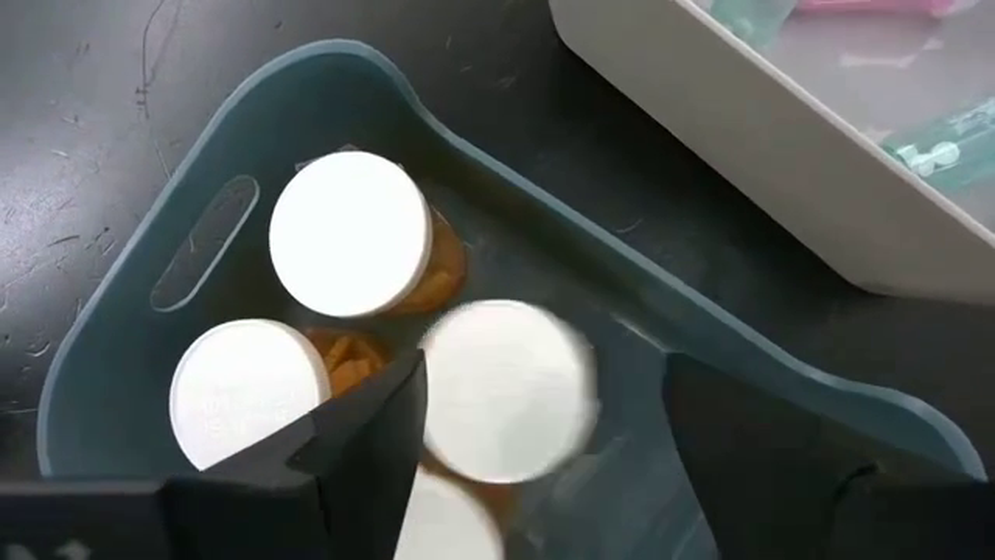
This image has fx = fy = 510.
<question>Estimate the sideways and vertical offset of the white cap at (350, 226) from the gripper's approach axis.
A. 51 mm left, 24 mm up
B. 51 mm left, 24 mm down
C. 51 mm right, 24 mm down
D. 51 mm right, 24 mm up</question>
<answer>A</answer>
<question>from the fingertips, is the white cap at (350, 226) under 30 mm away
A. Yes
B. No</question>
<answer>B</answer>
